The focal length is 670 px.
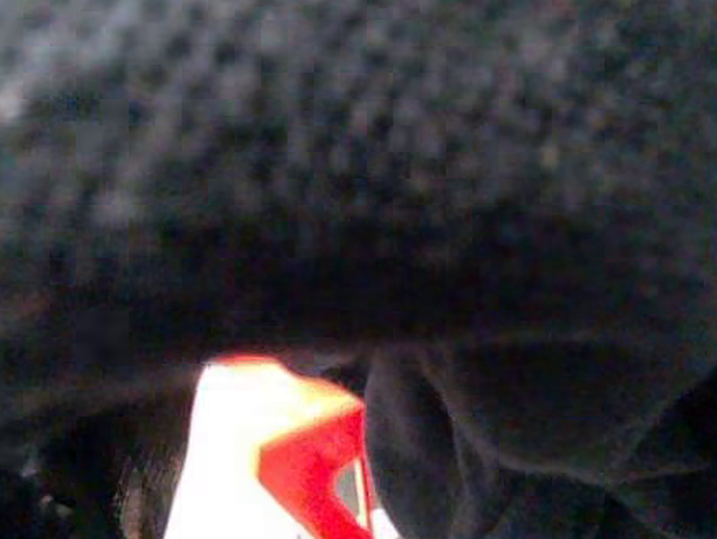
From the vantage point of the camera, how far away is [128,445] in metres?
0.072

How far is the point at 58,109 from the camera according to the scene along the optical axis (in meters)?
0.048

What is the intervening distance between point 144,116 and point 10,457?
3.5 cm

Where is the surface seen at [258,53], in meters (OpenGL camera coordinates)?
(-0.007, 0.016, -0.051)

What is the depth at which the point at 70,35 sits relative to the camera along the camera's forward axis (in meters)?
0.049

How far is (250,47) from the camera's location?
0.051 m

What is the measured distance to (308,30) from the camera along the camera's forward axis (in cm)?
5.1

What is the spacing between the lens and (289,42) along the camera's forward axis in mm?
51

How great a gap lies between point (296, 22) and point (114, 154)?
0.055 ft

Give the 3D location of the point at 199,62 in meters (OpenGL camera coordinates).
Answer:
(-0.012, 0.015, -0.050)

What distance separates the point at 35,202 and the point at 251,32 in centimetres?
2.0

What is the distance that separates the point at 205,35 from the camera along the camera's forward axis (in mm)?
50

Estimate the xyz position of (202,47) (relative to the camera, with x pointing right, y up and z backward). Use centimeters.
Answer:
(-1.1, 1.6, -5.0)

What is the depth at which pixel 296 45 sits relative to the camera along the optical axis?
0.051 meters

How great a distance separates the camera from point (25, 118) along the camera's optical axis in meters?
0.046
